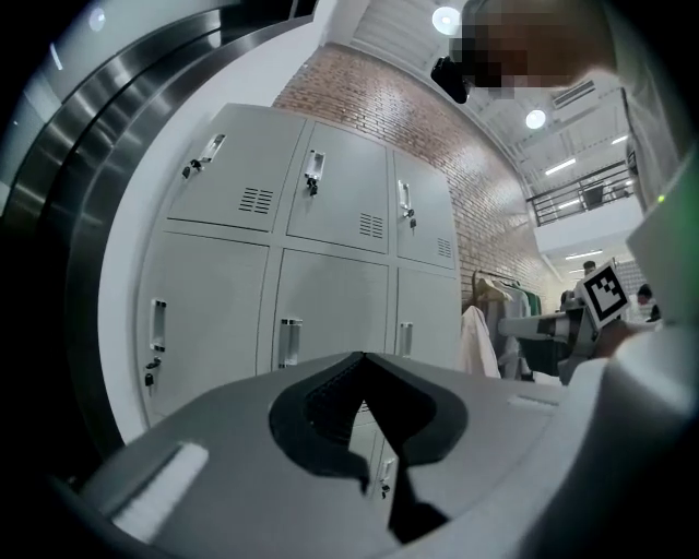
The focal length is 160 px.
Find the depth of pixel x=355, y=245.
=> 38.4 cm
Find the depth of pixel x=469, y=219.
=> 131.5 cm
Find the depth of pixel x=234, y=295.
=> 27.0 cm
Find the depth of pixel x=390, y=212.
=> 44.3 cm
